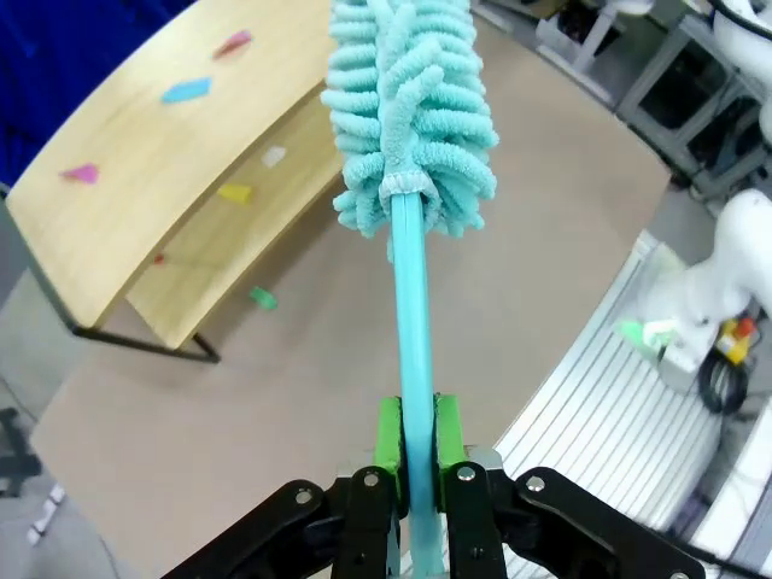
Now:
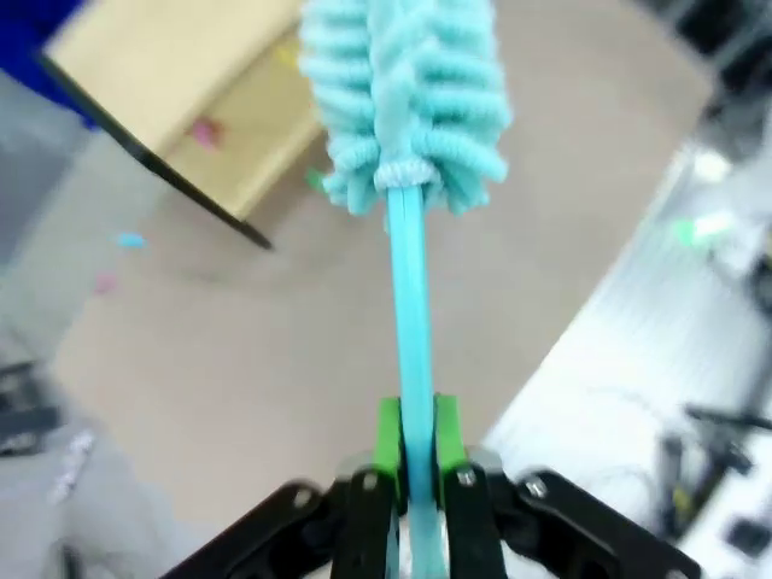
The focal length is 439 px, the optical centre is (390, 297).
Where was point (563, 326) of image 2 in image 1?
[489, 442]
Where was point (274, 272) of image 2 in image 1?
[221, 382]
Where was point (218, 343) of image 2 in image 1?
[172, 441]
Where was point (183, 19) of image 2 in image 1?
[115, 191]
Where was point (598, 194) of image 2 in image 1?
[534, 313]
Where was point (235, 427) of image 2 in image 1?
[186, 516]
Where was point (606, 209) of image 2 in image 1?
[540, 328]
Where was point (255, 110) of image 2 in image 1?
[196, 246]
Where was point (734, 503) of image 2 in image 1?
out of view
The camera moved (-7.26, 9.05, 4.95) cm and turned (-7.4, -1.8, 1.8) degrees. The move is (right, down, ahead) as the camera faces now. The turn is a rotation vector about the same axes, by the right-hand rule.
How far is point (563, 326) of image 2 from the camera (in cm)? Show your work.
Same point in image 1: (489, 442)
Lens distortion: too large to triangulate
Depth by eye ≈ 59.0 cm
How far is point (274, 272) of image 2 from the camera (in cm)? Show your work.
Same point in image 1: (221, 382)
Lens distortion: too large to triangulate
Depth by eye ≈ 59.1 cm
